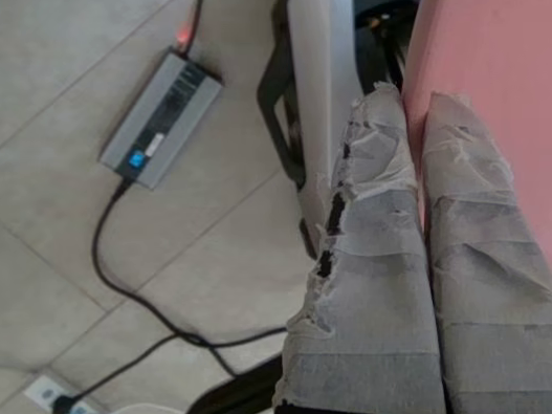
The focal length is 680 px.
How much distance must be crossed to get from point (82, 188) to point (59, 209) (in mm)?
52

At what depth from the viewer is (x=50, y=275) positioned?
1212 millimetres

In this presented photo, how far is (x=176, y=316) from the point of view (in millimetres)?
1279

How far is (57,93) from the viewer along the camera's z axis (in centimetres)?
109.6

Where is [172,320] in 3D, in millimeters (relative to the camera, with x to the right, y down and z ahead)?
(-183, 203, 1282)

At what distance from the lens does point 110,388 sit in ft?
4.314

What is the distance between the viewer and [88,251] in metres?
1.205

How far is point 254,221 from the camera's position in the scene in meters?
1.227

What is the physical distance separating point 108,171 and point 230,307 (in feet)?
1.108

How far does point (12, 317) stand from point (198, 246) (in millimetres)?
333

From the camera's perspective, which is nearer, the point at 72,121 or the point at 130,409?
the point at 72,121

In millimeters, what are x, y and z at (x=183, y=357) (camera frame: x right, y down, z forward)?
(-166, 278, 1315)

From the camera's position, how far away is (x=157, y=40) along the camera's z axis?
1083 millimetres

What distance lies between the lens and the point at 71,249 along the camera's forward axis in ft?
3.938

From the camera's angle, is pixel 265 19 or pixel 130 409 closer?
pixel 265 19

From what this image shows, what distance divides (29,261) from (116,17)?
0.437m

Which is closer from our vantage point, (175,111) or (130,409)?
(175,111)

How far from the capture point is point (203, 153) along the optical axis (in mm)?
1165

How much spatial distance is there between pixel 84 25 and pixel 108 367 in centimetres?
61.4

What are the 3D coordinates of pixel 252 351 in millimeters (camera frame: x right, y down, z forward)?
(-38, 268, 1308)

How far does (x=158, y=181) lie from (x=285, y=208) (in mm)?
229
